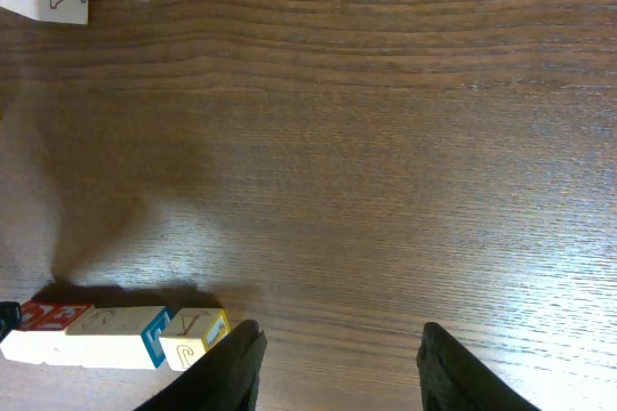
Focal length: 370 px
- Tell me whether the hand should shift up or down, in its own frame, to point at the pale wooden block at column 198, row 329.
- down
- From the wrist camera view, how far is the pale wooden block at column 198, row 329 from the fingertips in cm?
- 16.9 centimeters
